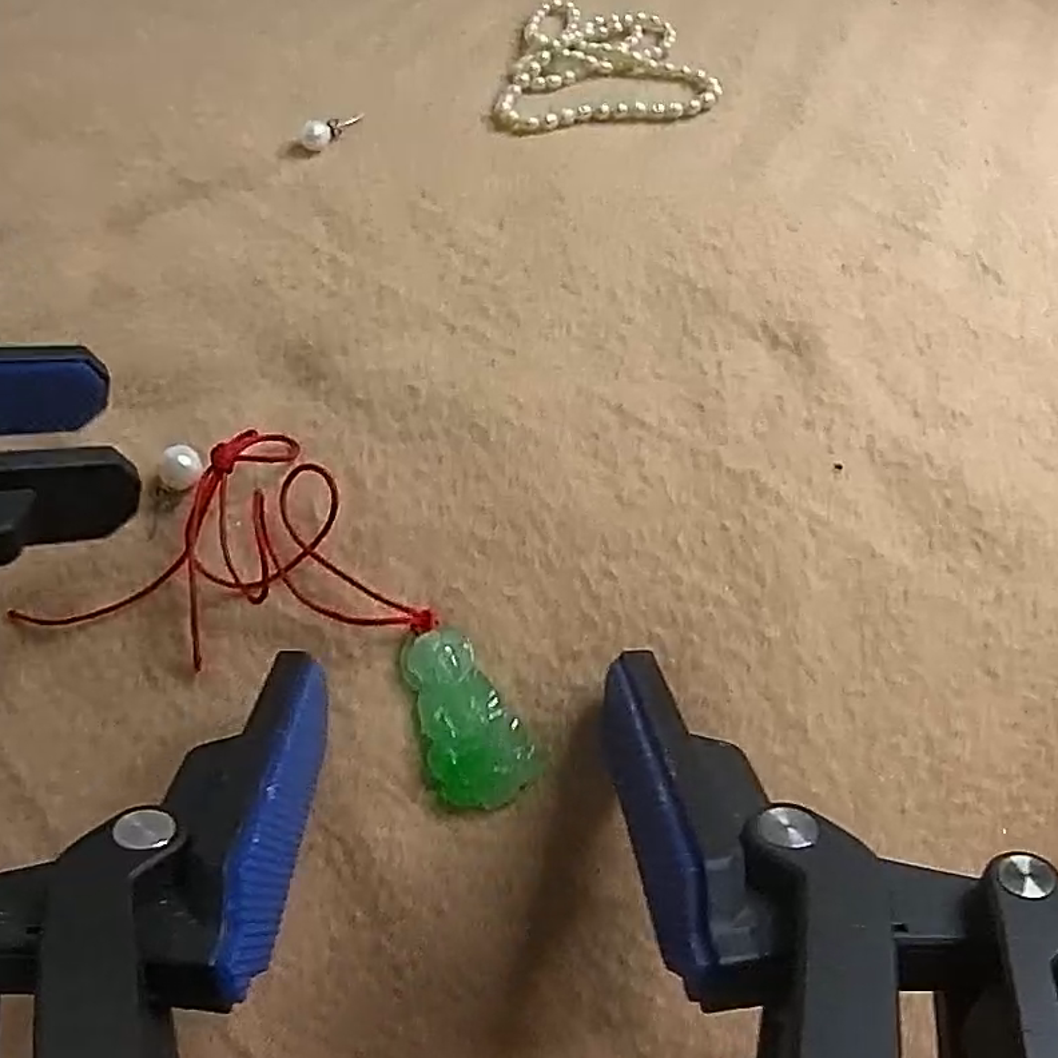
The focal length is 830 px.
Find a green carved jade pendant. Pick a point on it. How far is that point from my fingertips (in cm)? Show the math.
Where the fingertips would meet: pixel (472, 687), depth ≈ 12.9 cm
Green carved jade pendant: pixel (470, 739), depth ≈ 12.4 cm
Ahead = object depth − fingertip depth = 12.4 − 12.9 = -0.5 cm
Right of the fingertips ≈ 0.0 cm
Down from the fingertips ≈ 0.7 cm
Distance = √(ahead² + right² + down²) = √((-0.5)² + 0.0² + 0.7²) = 0.9 cm
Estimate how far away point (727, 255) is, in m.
0.166
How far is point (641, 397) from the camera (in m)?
0.151
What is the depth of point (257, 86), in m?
0.225
